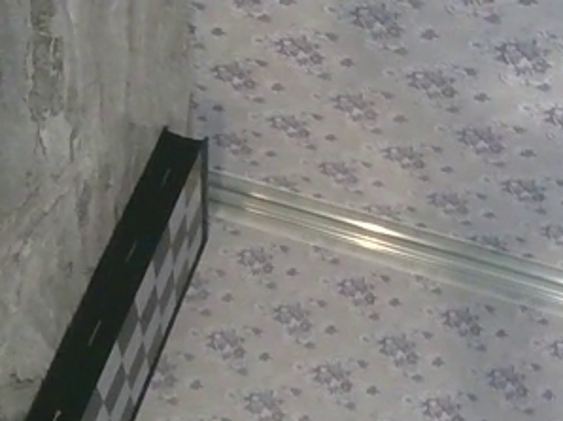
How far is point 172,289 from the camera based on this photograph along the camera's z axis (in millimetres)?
733

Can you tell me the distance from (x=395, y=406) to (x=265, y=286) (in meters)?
0.21

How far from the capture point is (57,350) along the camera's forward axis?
0.56 m

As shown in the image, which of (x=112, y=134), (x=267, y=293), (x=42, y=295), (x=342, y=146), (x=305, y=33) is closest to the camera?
(x=42, y=295)

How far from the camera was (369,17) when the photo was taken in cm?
68.3

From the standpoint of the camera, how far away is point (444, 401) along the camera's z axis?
850 millimetres

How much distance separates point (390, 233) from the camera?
3.044 feet

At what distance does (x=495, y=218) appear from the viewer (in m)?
0.87

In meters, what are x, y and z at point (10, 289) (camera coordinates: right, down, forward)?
(-0.170, 0.049, 0.451)

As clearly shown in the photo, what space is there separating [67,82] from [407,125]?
1.373ft

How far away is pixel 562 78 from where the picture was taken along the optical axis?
682mm

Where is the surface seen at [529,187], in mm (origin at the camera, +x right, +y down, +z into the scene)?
(261, -22, 811)

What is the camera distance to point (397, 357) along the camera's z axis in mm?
872

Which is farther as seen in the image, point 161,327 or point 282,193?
point 282,193

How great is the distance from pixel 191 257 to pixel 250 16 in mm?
247

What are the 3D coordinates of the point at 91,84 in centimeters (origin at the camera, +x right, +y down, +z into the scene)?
(-12.7, -8.4, 49.5)

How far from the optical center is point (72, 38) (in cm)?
44.9

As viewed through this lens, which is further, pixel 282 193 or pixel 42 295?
pixel 282 193

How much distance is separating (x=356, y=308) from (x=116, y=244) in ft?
1.23

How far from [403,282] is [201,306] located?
25.0 cm

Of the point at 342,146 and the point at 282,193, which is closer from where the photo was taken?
the point at 342,146

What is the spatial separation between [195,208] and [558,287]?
1.532ft

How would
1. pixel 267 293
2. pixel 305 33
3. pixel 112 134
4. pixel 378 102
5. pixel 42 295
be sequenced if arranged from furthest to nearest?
pixel 267 293
pixel 378 102
pixel 305 33
pixel 112 134
pixel 42 295
